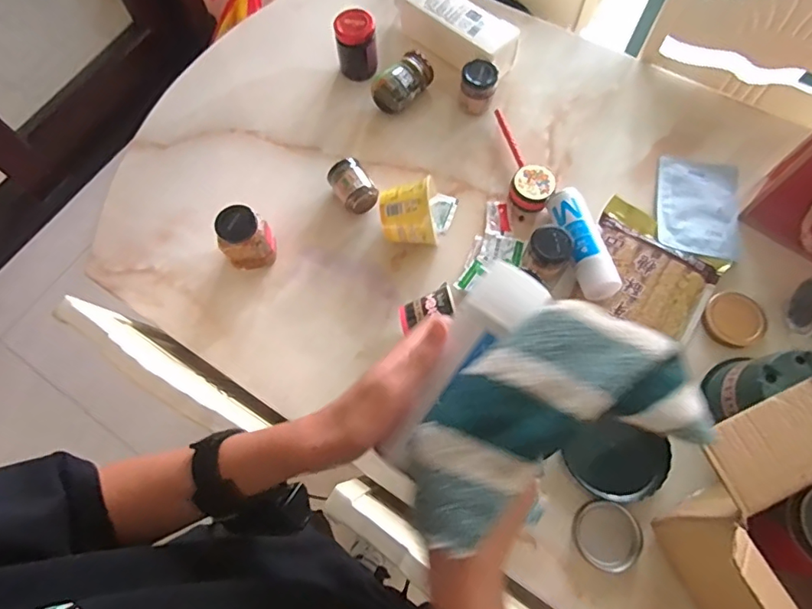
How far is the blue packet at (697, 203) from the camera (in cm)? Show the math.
Opposite edges: (697, 162), (697, 257)
Physical size ≈ 14.6 cm
Size in the image = 257 - 162 = 95 px
Focal length ≈ 510 px
Depth = focal length · physical size / size in the image = 510 · 14.6 / 95 = 78.4 cm
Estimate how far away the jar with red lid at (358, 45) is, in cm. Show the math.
Opposite edges: (351, 8), (363, 81)
Physical size ≈ 12.9 cm
Size in the image = √((363 - 351)² + (81 - 8)²) = 74 px
Depth = focal length · physical size / size in the image = 510 · 12.9 / 74 = 88.9 cm
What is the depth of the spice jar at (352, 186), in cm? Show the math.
Opposite edges: (335, 163), (370, 210)
Physical size ≈ 9.1 cm
Size in the image = √((370 - 335)² + (210 - 163)²) = 59 px
Depth = focal length · physical size / size in the image = 510 · 9.1 / 59 = 78.7 cm
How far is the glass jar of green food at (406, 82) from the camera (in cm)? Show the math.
Opposite edges: (375, 105), (428, 62)
Physical size ≈ 11.6 cm
Size in the image = √((428 - 375)² + (105 - 62)²) = 68 px
Depth = focal length · physical size / size in the image = 510 · 11.6 / 68 = 87.0 cm
